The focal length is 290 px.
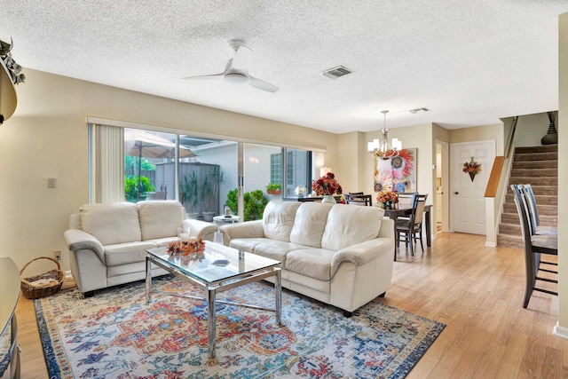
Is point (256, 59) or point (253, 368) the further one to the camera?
point (256, 59)

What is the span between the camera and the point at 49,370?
1.83 meters

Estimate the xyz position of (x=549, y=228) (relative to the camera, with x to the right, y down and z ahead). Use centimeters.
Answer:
(303, 45, 327)

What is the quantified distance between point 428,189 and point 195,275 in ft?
18.1

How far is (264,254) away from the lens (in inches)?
124

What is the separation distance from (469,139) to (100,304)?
294 inches

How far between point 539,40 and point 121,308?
180 inches

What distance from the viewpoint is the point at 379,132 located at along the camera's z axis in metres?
6.98

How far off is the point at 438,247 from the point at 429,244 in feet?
0.84

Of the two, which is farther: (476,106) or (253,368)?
(476,106)

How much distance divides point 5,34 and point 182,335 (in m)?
3.01

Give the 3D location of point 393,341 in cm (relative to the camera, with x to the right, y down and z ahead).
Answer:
(83, 114, 216)

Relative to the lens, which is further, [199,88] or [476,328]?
[199,88]

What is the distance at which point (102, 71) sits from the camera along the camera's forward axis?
3324 millimetres

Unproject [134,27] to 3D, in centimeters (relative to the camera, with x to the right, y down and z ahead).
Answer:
(-125, -136, 240)

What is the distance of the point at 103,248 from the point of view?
120 inches

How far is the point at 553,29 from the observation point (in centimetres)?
241

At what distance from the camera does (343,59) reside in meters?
3.02

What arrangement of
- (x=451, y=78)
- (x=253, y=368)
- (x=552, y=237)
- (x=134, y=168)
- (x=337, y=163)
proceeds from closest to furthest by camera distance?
1. (x=253, y=368)
2. (x=552, y=237)
3. (x=451, y=78)
4. (x=134, y=168)
5. (x=337, y=163)

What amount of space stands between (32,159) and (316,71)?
3.44m

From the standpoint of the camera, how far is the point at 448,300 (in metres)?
2.90

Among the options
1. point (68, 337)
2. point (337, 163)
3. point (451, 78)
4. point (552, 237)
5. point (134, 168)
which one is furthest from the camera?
point (337, 163)

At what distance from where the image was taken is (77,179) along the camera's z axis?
3617 mm
